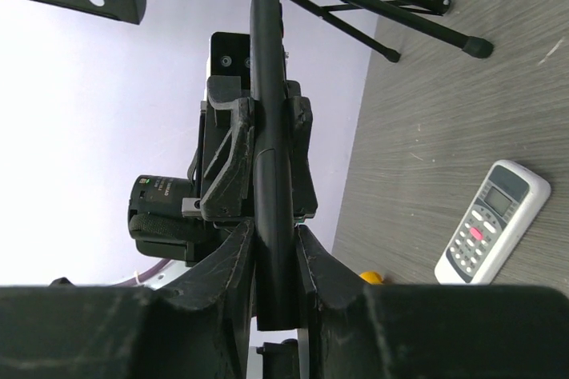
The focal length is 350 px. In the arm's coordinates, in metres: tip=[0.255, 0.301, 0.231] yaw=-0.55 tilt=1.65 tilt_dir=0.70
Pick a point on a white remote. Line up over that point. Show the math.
White remote: pixel (513, 192)
Spot straight below the gripper: right of the image
Offset right in the image ≈ -0.001 m
Offset up in the image ≈ 0.117 m
Image right, in the arm's axes = (cos(yaw), sin(yaw)) = (cos(-0.55), sin(-0.55)) = (0.853, -0.523)
Image up, in the arm's axes = (-sin(yaw), cos(yaw)) = (0.523, 0.853)
Move = offset right × image right + offset up × image up = -0.001 × (0.853, -0.523) + 0.117 × (0.523, 0.853) = (0.060, 0.100) m
New position = tip + move = (0.255, 0.301) + (0.060, 0.100) = (0.315, 0.401) m
Distance to move = √(0.060² + 0.100²) = 0.117 m
Lined up before moving (within 0.02 m)? 0.117 ≥ 0.02, so no
